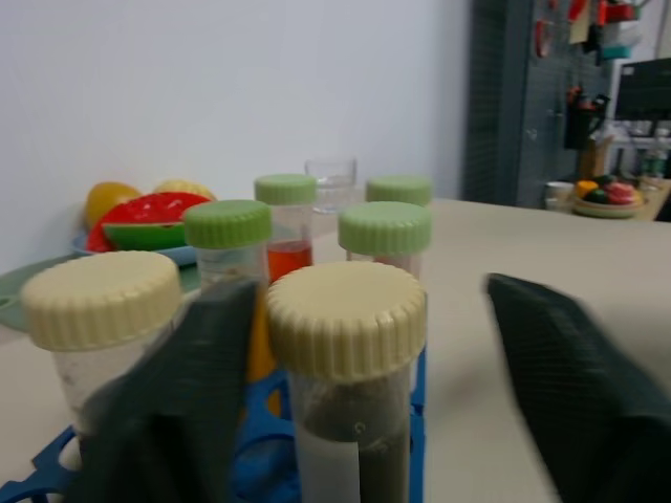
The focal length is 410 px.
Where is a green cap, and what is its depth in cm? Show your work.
Pixel: (379, 230)
Opposite edges: (339, 228), (431, 228)
Size in the image = 431 - 339 = 92 px
Actual size ≈ 3.4 cm
Distance = focal length * actual size / size in the image = 410 * 3.4 / 92 = 15.2 cm
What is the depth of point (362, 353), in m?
0.08
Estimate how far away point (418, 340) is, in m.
0.09
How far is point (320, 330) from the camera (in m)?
0.08
